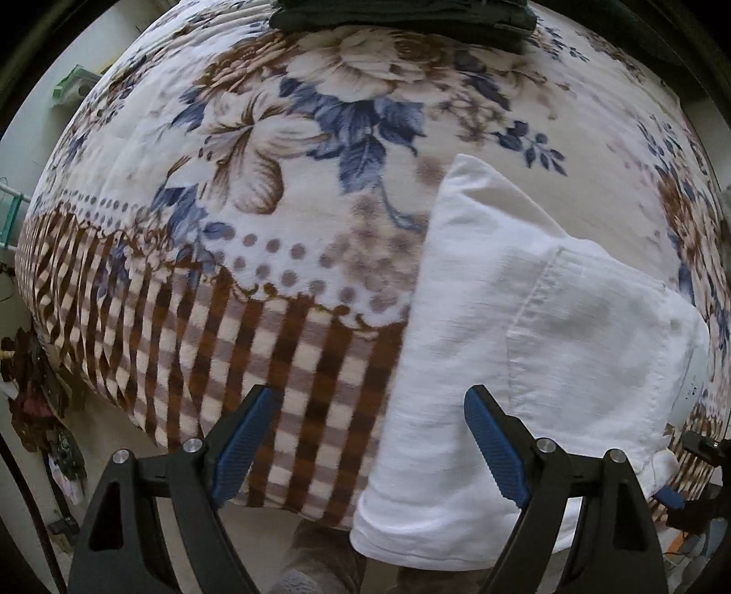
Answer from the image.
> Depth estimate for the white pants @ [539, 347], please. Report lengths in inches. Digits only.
5.2
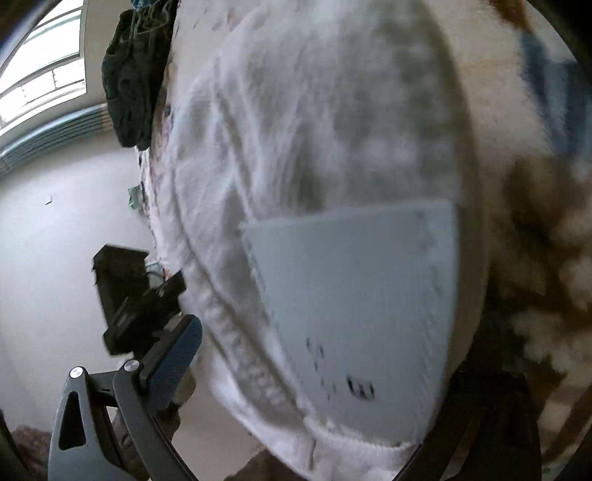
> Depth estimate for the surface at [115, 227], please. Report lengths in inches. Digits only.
63.6
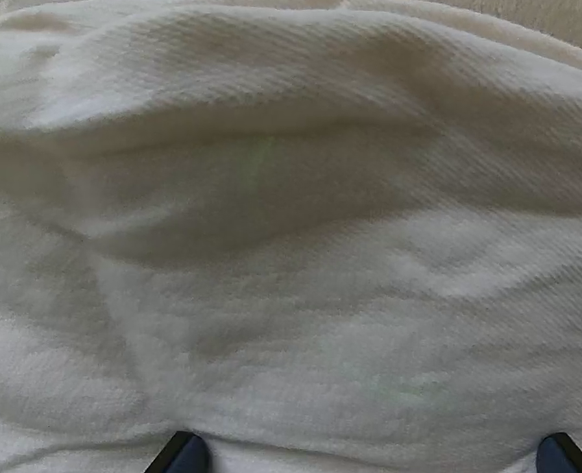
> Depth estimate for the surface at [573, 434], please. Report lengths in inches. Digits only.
3.1
